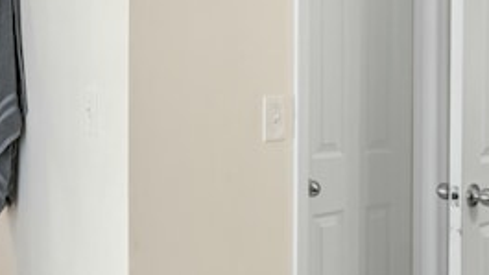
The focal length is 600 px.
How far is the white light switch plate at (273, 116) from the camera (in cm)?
163.6
